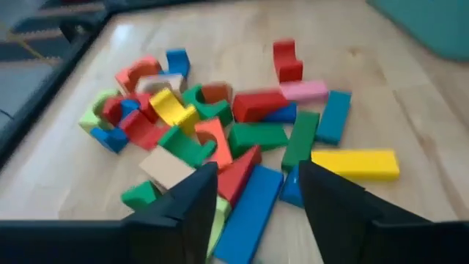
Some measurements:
Q1. Horizontally in the frame, is the hand to the right or left of the yellow bar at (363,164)? Return JSON.
A1. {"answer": "left"}

Q2. If the green block at (303,133) stays put, must the gripper move to the right to align with it? Return JSON.
A2. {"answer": true}

Q3. Can you tell me whether moving the gripper 10 centimetres forward would bring its fingertips beyond the green block at (303,133)? Return JSON.
A3. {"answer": false}

